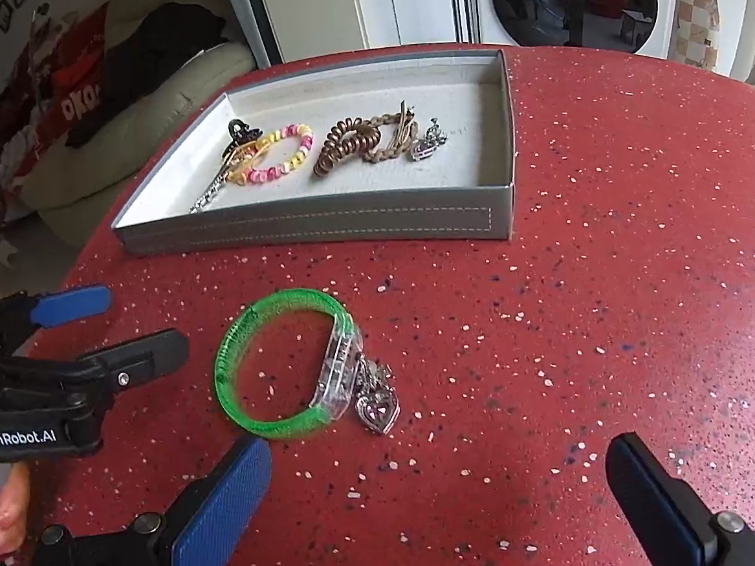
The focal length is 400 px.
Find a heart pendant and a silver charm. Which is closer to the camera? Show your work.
Heart pendant: at (377, 407), depth ≈ 16.0 cm
Silver charm: at (435, 138), depth ≈ 25.1 cm
Comparison: 16.0 < 25.1
Answer: heart pendant
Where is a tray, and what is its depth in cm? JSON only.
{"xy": [456, 193], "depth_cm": 18.1}
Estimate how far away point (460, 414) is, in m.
0.16
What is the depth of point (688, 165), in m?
0.23
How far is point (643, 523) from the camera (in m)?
0.08
